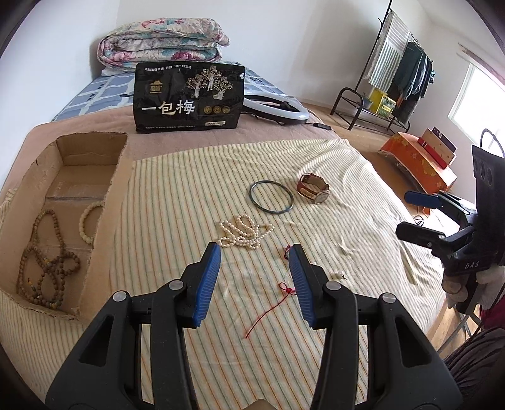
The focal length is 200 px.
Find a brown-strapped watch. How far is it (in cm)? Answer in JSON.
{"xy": [318, 197], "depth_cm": 31.0}
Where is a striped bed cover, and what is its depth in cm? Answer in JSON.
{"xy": [167, 225], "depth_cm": 22.3}
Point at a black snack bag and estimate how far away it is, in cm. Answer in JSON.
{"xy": [176, 96], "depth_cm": 33.0}
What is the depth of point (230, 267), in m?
0.209
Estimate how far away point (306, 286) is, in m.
0.079
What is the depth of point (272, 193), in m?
0.308
